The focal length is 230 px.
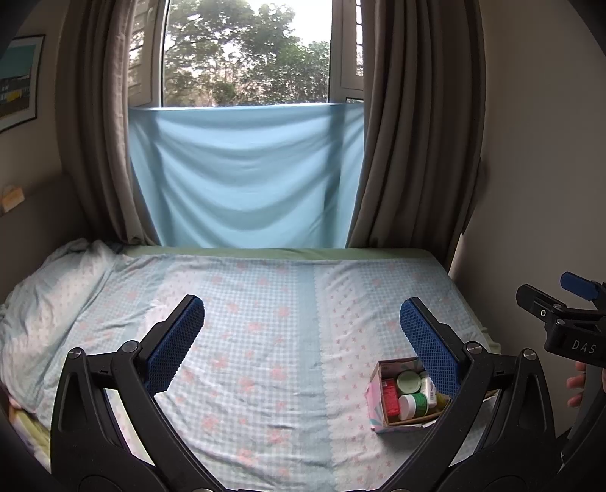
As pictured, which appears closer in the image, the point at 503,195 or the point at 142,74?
the point at 503,195

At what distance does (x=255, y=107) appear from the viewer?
947 mm

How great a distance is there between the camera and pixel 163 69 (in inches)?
32.15

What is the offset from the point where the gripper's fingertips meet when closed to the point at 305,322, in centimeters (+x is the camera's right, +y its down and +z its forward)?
(0.5, 24.8, 56.4)

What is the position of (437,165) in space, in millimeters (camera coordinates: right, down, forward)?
(602, -299, 899)

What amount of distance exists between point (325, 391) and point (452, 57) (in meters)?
1.283

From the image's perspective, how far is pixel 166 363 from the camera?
0.071m

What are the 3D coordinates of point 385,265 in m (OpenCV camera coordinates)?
(0.343, 0.138, 0.929)

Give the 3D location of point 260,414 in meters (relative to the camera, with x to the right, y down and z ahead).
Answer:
(-0.103, 0.439, 0.431)

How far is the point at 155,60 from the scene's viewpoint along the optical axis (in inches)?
29.76

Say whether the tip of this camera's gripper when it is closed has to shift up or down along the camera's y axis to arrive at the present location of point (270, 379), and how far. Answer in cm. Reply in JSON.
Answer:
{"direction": "down", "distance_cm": 35.0}

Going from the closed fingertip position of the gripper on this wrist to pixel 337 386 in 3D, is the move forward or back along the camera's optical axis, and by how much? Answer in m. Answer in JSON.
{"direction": "forward", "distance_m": 0.376}

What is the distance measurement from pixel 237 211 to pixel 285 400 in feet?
3.054

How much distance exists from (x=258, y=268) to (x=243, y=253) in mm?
126

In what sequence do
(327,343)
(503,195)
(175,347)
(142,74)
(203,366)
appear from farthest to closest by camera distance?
1. (142,74)
2. (503,195)
3. (327,343)
4. (203,366)
5. (175,347)

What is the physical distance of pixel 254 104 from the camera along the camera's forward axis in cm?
95.9

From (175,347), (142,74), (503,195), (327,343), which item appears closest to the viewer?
(175,347)

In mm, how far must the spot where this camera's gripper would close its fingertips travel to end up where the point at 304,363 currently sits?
548

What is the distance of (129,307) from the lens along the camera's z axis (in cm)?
66.4

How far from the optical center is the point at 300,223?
122.8 centimetres

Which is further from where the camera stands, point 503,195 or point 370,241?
point 370,241

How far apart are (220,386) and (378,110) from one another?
104.9cm

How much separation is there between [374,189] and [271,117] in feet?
1.833

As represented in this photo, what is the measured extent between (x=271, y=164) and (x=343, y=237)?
0.531m

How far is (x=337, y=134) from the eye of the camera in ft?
3.327

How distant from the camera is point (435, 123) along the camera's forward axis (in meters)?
0.789
